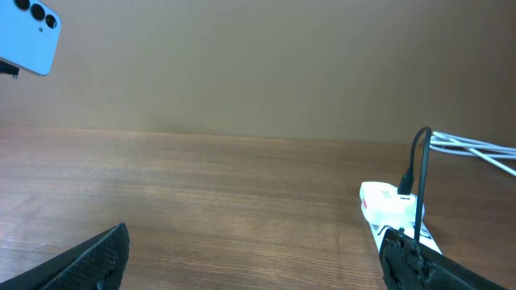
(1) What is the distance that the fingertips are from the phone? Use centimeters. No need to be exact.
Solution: 31 cm
